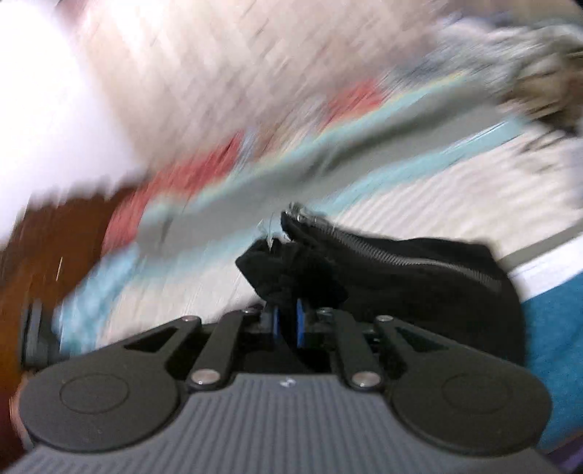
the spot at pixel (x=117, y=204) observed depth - 50 inches
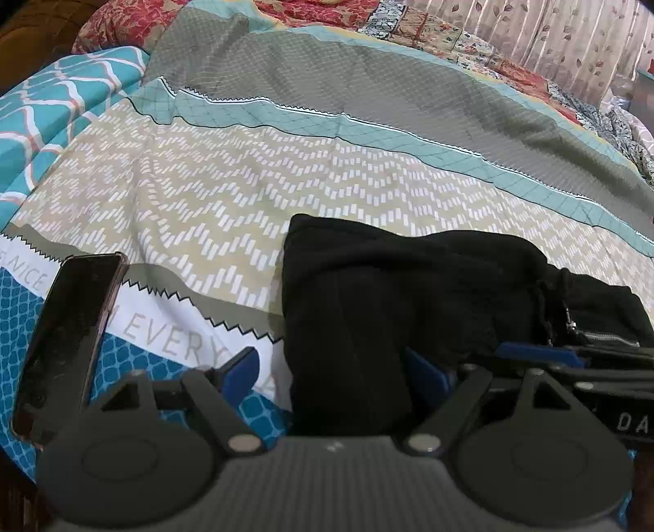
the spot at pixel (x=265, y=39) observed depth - 18 inches
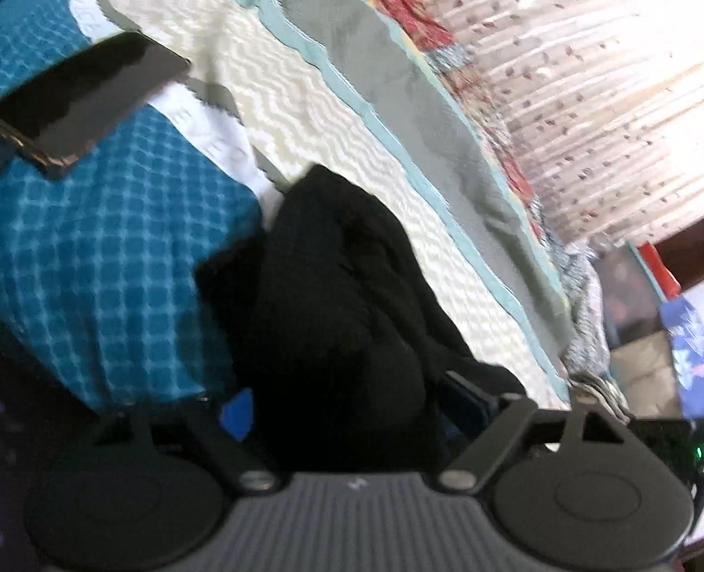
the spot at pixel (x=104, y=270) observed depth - 5 inches
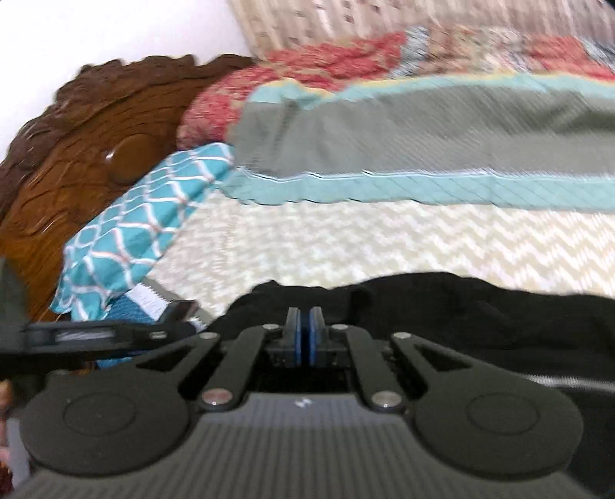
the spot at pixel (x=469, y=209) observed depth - 13 inches
